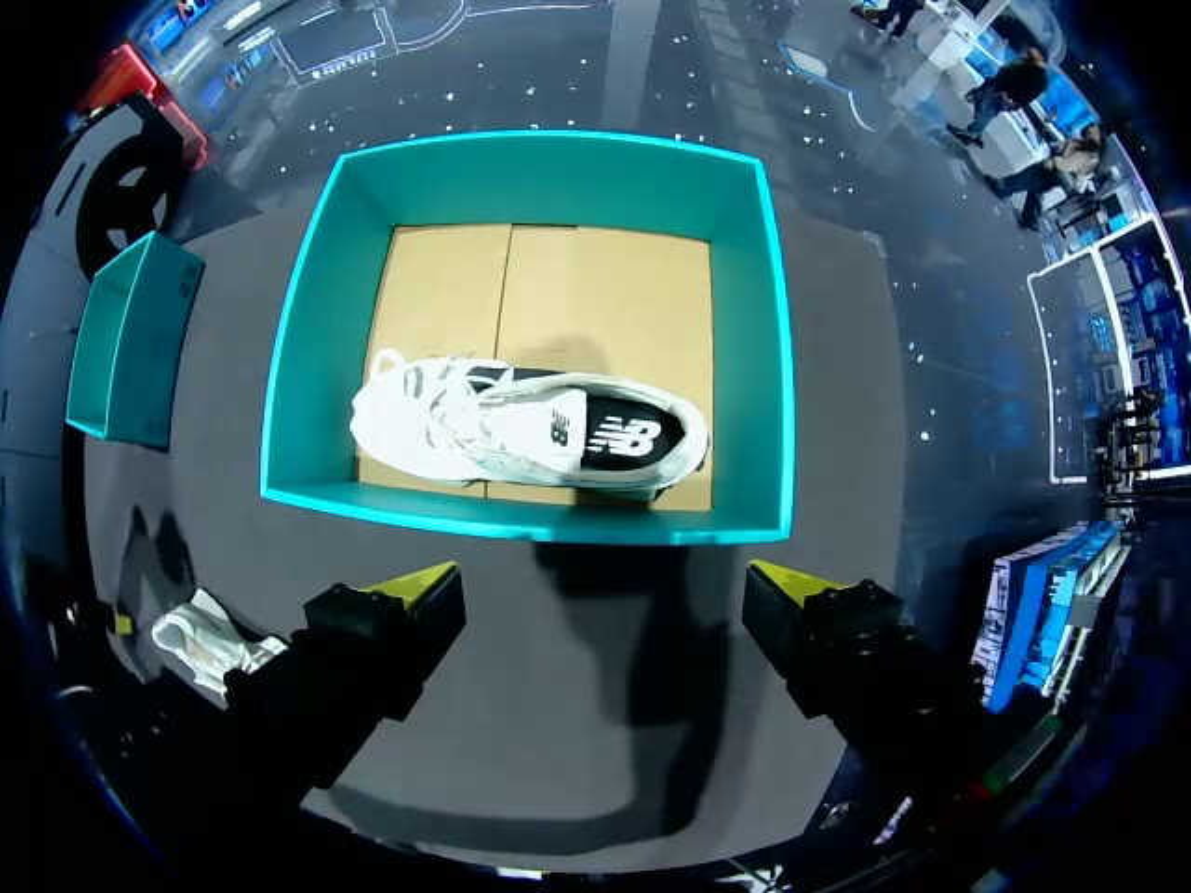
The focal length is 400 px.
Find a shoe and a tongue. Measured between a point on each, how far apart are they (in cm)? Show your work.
Shoe: at (449, 419), depth ≈ 27.2 cm
Tongue: at (540, 428), depth ≈ 26.2 cm
Gap in the image plane ≈ 7.0 cm
Depth gap = 27.2 - 26.2 = 1.0 cm
Distance = sqrt(gap in the image plane^2 + depth gap^2) = sqrt(7.0^2 + 1.0^2) = 7.1 cm
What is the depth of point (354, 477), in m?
0.338
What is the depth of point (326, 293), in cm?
26.4
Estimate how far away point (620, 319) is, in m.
0.373
